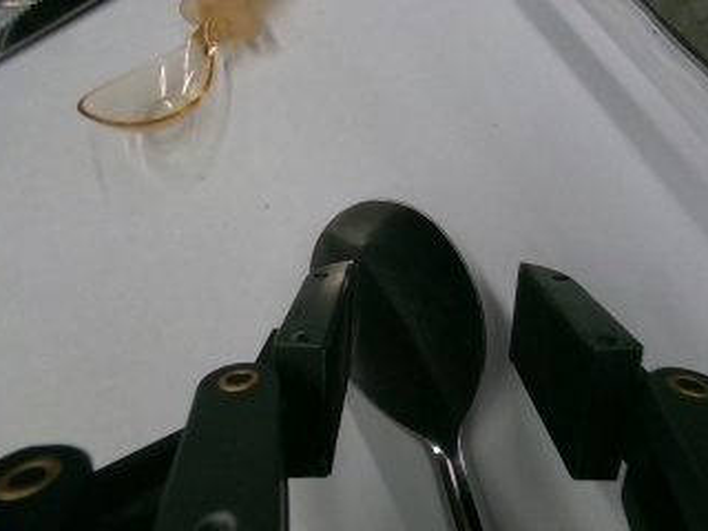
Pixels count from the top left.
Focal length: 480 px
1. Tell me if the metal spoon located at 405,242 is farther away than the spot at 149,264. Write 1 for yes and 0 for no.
0
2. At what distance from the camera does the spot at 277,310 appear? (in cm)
12.0 cm.
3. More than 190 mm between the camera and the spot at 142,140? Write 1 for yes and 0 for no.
0
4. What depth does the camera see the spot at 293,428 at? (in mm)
69 mm.
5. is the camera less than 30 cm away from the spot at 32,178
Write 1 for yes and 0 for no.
1
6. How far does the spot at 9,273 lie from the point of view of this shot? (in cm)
13.5 cm.
